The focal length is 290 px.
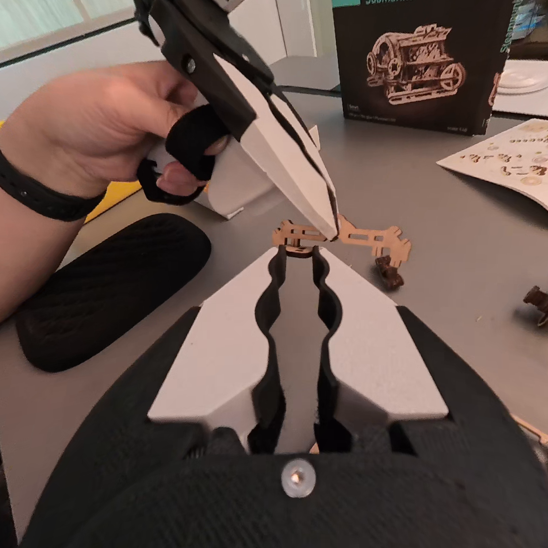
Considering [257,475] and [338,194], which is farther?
[338,194]

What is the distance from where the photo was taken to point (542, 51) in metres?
1.87

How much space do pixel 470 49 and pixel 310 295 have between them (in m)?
0.30

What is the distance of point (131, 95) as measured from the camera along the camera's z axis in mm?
162

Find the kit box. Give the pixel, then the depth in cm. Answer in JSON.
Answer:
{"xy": [423, 36], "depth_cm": 29.9}

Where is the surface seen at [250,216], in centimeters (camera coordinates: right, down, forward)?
(-2.4, -6.6, 34.3)

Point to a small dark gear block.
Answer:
(389,269)

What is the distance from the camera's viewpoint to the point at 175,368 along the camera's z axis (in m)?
0.08

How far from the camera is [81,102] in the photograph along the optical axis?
0.545 ft

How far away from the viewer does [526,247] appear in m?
0.22

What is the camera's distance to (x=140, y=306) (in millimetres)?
279

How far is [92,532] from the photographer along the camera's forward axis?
0.05 metres

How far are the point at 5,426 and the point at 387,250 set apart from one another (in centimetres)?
33.2

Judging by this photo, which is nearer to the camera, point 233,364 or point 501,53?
point 233,364

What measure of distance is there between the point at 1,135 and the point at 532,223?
1.260 feet

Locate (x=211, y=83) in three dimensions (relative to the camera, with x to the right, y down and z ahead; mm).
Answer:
(-26, -84, 133)

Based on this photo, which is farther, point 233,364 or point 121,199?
point 121,199

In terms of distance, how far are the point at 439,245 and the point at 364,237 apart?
0.08 m

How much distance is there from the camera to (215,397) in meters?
0.07
